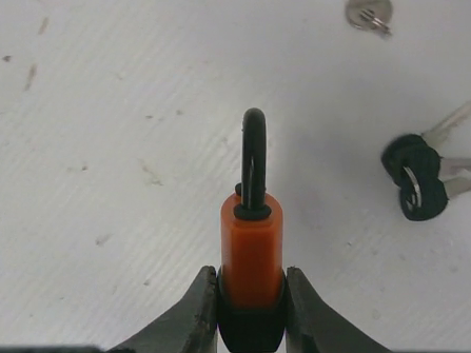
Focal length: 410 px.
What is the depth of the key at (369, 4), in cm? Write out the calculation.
Physical size ≈ 2.1 cm
Edge pixels: (347, 4), (391, 4)
Size in pixels = 391 - 347 = 44 px
Distance from the camera = focal length * physical size / size in pixels = 410 * 2.1 / 44 = 19.6 cm
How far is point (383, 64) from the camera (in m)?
0.205
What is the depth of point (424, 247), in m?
0.220
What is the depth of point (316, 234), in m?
0.224
